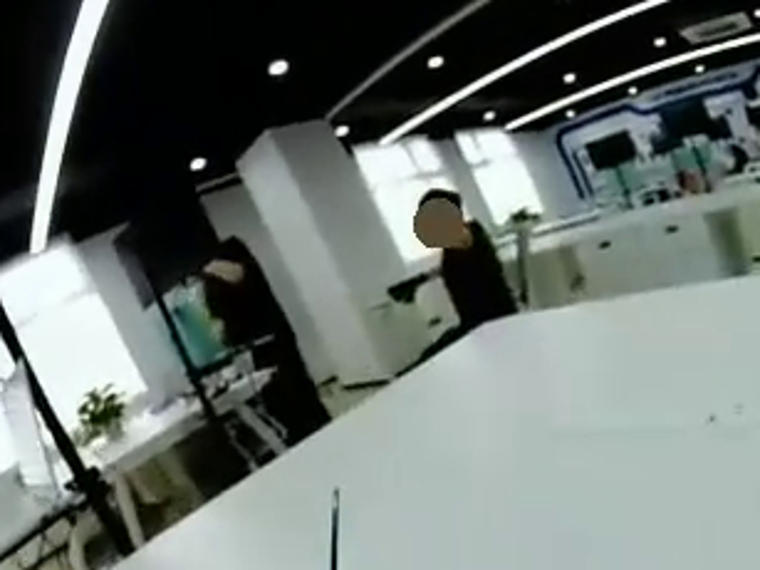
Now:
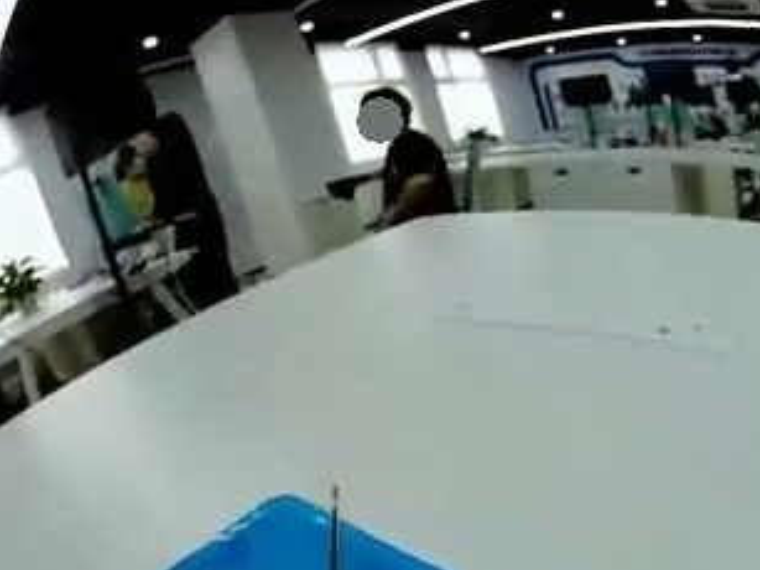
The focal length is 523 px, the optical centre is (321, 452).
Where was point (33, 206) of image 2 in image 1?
[106, 332]
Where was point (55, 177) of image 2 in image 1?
[129, 304]
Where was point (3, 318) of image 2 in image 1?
[89, 443]
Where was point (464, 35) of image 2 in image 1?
[488, 116]
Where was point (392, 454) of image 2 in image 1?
[499, 561]
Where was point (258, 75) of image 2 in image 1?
[304, 184]
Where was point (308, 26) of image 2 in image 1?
[343, 130]
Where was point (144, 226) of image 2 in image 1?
[227, 352]
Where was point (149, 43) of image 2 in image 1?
[198, 164]
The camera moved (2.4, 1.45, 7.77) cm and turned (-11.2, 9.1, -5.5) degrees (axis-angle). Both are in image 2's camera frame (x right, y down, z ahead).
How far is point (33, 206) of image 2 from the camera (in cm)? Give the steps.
Same point in image 1: (106, 332)
Lens distortion: too large to triangulate
Depth by eye: about 344.1 cm
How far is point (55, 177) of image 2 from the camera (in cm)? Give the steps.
Same point in image 1: (129, 304)
Lens distortion: too large to triangulate
Depth by eye: about 348.9 cm
